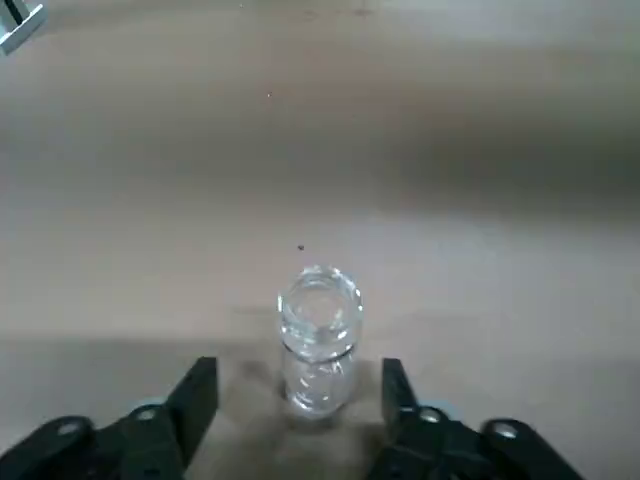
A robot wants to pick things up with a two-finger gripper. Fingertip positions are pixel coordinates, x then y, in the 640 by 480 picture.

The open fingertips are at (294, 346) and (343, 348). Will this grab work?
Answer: No

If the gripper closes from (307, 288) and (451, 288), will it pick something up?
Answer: No

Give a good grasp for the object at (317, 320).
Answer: [[256, 347], [381, 346]]

